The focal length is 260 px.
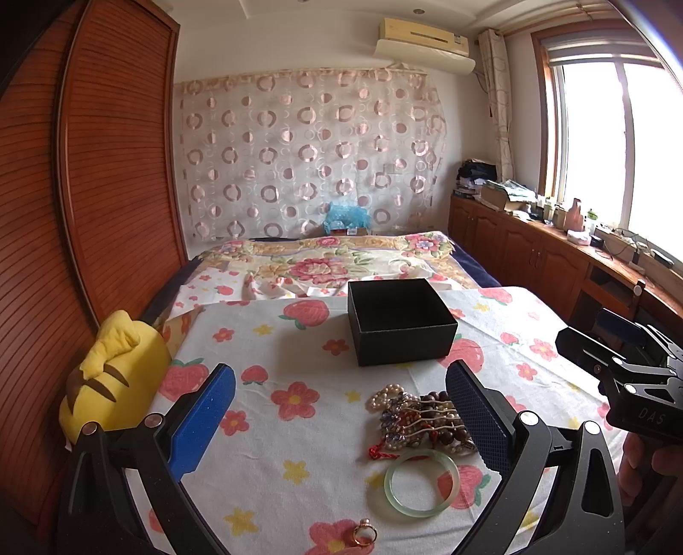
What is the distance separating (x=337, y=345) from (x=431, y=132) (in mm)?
2213

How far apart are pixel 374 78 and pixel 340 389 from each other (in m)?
2.282

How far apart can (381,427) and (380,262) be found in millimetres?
1102

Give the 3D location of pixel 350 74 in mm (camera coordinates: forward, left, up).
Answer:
(1584, -73, 1737)

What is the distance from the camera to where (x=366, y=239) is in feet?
4.972

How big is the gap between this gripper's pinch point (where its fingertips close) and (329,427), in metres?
0.158

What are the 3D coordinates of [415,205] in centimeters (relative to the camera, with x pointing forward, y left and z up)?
(210.9, -63.7, 72.7)

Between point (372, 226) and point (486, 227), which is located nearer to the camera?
point (486, 227)

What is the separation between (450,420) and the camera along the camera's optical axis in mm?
222

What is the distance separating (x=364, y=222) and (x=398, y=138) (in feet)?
2.587

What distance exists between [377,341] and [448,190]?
89.74 inches

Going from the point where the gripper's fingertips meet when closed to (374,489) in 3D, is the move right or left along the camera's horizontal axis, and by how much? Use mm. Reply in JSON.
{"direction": "right", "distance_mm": 30}

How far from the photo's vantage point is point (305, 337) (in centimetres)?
37.6

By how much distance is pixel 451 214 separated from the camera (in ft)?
7.276

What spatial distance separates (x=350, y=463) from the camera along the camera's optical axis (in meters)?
0.208

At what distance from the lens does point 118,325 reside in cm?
41.4

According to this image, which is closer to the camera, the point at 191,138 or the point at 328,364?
the point at 328,364

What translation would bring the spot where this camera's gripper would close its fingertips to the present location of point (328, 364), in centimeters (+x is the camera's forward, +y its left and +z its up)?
(19.7, 1.6, -6.0)

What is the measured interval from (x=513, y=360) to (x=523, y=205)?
1712 millimetres

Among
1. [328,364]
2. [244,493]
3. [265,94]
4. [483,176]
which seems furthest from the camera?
[483,176]

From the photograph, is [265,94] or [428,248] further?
[265,94]

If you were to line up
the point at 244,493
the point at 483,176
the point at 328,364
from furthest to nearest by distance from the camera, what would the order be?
the point at 483,176
the point at 328,364
the point at 244,493

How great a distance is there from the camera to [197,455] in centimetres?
6.7

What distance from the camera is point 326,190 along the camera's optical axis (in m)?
2.069

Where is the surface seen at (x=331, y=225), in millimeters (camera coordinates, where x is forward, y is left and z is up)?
(2075, 78, 522)

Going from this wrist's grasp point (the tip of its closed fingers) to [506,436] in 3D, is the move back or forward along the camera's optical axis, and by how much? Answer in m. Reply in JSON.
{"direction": "back", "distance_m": 0.073}

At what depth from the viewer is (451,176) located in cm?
207.6
